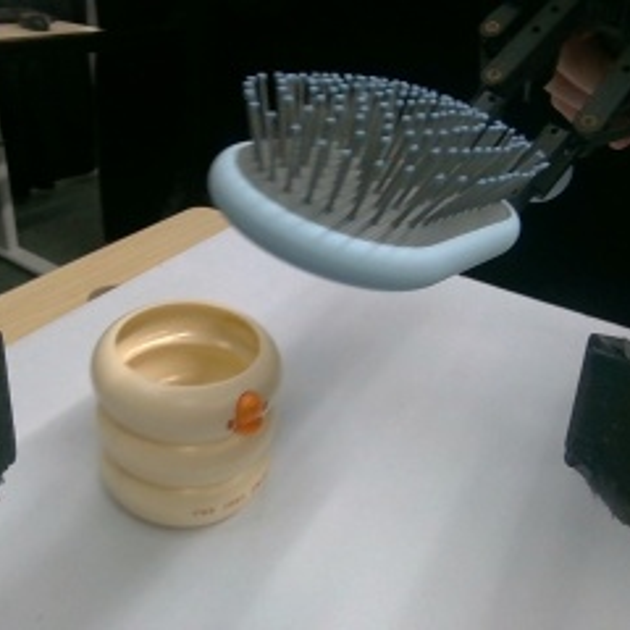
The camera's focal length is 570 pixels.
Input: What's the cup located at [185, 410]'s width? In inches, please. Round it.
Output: The cup located at [185, 410] is roughly 4 inches across.
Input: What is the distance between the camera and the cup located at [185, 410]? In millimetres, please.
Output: The camera is separated from the cup located at [185, 410] by 272 millimetres.
